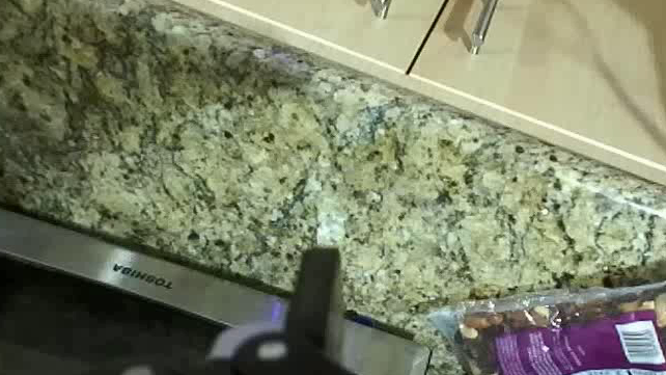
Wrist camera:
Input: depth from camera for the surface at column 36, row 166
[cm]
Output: 64.9
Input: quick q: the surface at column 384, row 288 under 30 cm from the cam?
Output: No.
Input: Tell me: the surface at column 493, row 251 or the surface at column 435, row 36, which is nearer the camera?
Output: surface at column 493, row 251
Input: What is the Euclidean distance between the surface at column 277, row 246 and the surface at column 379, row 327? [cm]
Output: 10.8
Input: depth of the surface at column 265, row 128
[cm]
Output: 56.2
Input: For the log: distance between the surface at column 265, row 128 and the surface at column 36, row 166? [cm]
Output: 21.1
